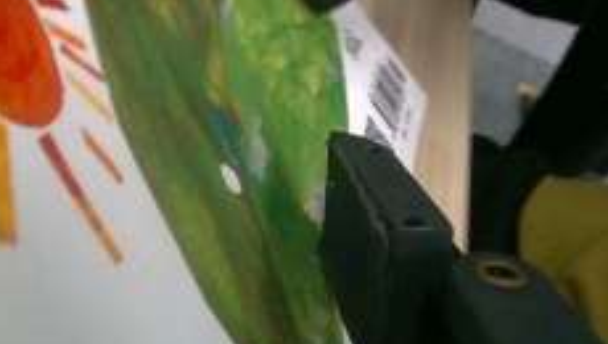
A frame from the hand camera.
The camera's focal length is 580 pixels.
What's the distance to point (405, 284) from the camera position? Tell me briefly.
Close to 7.1 centimetres.

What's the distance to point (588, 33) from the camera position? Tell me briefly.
Close to 43.4 centimetres.

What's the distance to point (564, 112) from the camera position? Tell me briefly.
Close to 45.9 centimetres.

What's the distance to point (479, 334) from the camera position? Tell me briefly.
Close to 5.9 centimetres.

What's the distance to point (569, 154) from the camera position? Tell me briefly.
Close to 47.3 centimetres.

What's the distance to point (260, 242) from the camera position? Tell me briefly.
Close to 9.8 centimetres.

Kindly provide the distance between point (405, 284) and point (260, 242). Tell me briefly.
Just about 3.3 centimetres.

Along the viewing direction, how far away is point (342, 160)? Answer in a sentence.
I'd estimate 8.7 centimetres.

